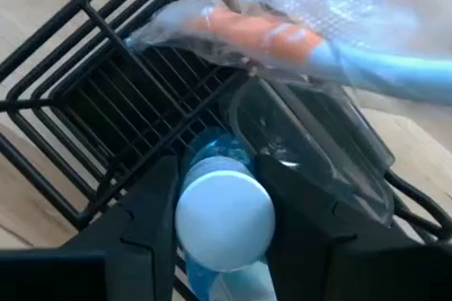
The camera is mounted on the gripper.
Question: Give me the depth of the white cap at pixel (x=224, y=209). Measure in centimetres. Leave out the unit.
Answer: 8.0

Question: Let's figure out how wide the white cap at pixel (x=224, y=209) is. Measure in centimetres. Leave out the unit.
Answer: 2.2

